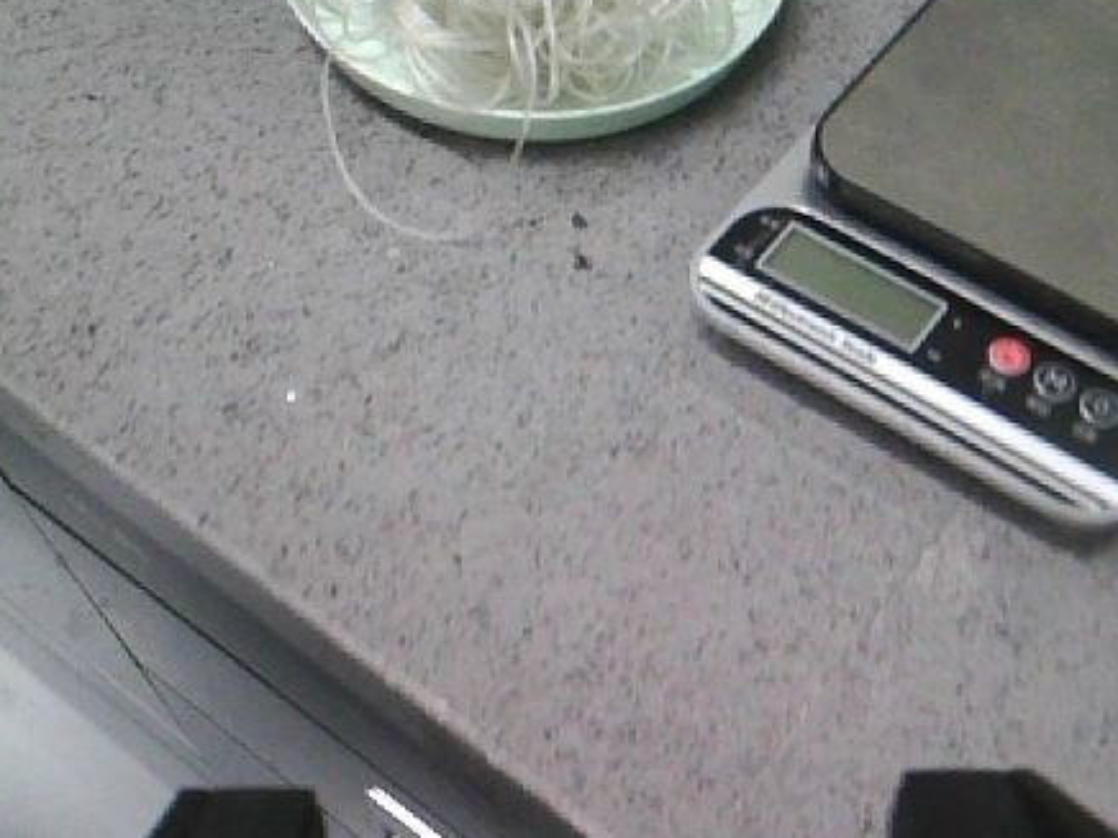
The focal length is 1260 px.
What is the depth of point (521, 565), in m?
0.353
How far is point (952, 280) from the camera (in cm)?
37.8
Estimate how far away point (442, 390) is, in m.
0.382
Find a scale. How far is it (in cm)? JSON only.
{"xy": [1029, 239], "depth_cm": 37.0}
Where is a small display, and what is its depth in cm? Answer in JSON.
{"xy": [870, 295], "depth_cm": 37.6}
